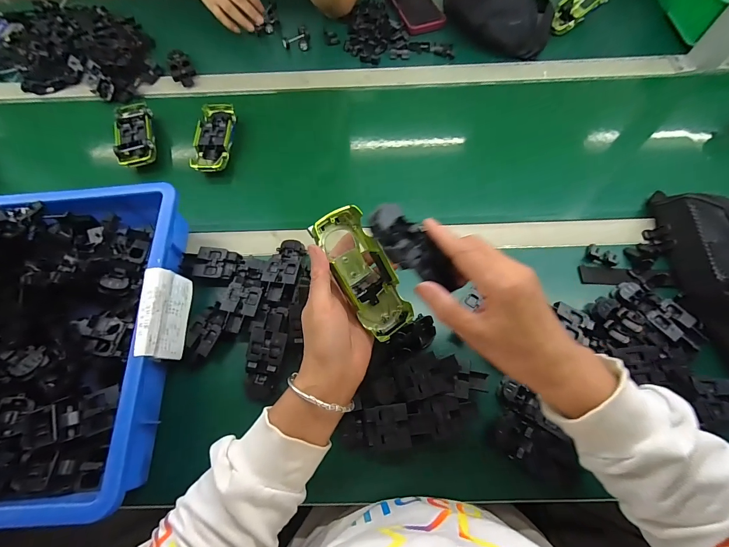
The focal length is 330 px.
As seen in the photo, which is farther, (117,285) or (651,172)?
(651,172)

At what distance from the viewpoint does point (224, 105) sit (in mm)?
570

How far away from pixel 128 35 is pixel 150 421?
0.733m

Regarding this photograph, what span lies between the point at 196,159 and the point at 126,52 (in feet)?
0.970

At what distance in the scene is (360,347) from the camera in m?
0.313

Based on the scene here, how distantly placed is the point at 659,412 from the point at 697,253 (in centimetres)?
28.8

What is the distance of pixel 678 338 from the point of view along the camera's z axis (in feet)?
1.255

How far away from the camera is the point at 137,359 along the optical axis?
0.339m

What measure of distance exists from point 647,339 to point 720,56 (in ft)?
1.893

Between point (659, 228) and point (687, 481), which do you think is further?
point (659, 228)

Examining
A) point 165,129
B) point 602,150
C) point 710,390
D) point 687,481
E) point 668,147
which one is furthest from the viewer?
point 602,150

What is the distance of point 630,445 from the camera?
22.9cm

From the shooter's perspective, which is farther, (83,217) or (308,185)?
(308,185)

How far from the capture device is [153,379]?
370 mm

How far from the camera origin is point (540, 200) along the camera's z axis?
3.392 ft

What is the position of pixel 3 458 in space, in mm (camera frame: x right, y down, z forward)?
(-350, 179, 318)

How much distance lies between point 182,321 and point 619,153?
99.8 cm

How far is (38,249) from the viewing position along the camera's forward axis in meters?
0.406

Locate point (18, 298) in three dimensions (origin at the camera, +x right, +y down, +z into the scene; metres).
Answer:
(-0.380, 0.027, 0.361)

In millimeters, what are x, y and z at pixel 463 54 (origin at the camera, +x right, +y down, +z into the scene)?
(190, -421, 633)

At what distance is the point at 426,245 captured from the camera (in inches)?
11.15

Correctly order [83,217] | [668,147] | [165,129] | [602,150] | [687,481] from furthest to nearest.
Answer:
[602,150] > [668,147] > [165,129] > [83,217] > [687,481]

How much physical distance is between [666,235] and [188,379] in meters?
0.649
